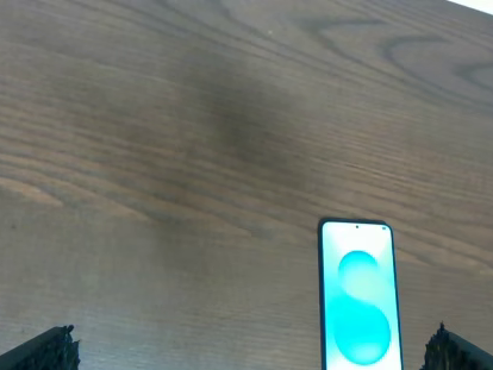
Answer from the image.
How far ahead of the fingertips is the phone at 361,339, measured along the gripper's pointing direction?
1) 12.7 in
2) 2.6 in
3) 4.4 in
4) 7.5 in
4)
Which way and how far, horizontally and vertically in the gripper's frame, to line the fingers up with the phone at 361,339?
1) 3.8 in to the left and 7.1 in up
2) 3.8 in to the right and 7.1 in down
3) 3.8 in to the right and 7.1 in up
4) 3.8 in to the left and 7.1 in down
2)
